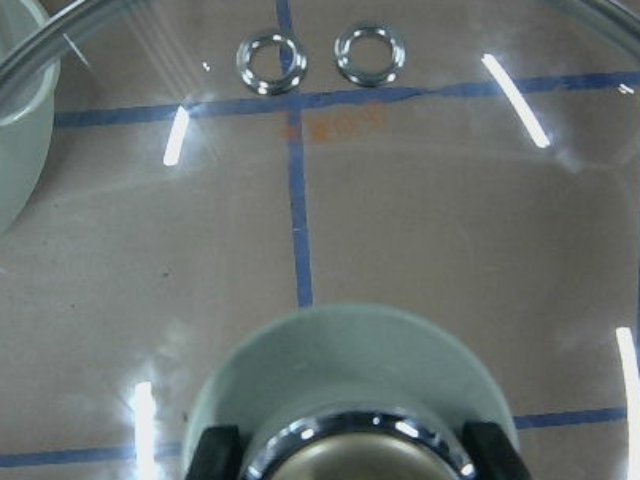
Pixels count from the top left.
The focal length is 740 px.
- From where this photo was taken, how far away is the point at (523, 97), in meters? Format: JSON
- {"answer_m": 0.444}
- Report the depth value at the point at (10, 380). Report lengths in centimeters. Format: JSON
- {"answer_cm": 50.9}
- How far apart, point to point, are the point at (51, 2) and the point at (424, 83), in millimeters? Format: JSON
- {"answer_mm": 236}
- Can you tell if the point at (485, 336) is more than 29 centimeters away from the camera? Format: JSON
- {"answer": true}
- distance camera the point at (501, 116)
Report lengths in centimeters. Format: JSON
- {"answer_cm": 47.7}
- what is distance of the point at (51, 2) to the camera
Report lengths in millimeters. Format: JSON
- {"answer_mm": 448}
